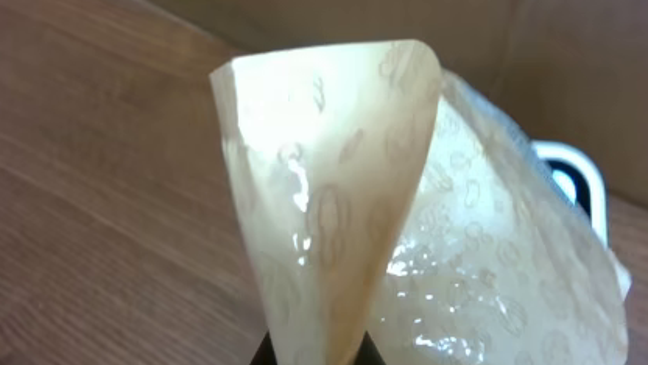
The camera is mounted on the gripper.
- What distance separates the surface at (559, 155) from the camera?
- 22.5 cm.
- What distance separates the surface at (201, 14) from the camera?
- 41.4 cm.
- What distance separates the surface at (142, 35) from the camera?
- 41.7 cm.
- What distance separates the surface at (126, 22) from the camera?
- 42.5 cm.
